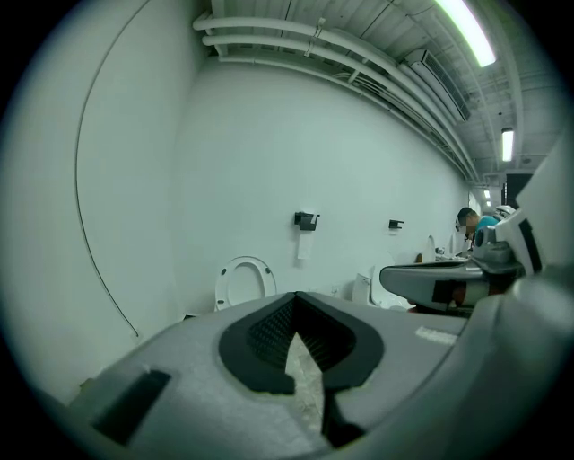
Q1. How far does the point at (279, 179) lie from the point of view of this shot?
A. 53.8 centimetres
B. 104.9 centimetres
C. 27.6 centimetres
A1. B.

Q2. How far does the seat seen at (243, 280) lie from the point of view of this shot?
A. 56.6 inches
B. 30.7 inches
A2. B.

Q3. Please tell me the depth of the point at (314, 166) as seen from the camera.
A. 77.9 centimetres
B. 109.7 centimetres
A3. B.

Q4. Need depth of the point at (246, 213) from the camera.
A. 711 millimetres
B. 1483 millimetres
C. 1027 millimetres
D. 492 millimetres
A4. C.

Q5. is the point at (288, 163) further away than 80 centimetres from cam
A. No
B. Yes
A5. B.

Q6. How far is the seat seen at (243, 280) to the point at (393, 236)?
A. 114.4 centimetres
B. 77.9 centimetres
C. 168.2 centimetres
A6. C.

